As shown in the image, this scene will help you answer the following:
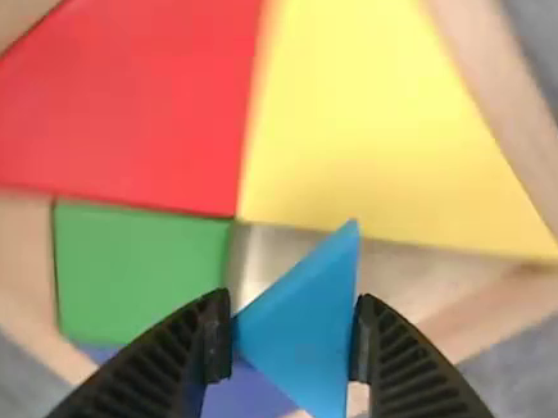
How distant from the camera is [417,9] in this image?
100mm

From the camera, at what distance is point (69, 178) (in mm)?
115

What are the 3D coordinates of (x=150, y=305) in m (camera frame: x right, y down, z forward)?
(-0.029, 0.022, 0.129)

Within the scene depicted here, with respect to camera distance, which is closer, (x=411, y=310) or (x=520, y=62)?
(x=520, y=62)

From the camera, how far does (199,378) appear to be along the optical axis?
10.7cm

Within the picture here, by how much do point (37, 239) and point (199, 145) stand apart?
0.041 meters

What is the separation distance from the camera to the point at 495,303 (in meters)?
0.128

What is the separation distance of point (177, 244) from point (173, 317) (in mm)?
17

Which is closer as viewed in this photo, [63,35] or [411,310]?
[63,35]

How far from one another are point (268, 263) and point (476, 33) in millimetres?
64

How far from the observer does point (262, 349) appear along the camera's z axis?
0.117 meters

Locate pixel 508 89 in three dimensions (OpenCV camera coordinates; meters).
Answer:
(0.042, -0.022, 0.106)

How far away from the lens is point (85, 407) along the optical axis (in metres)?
0.090

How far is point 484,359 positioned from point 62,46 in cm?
12.1

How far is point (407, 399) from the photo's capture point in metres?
0.093

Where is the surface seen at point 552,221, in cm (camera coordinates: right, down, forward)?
(5.6, 0.3, 11.8)

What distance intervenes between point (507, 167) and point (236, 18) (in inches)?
2.30

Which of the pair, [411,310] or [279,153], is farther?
[411,310]

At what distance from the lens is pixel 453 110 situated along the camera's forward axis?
0.353ft

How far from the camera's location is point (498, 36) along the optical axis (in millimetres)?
102
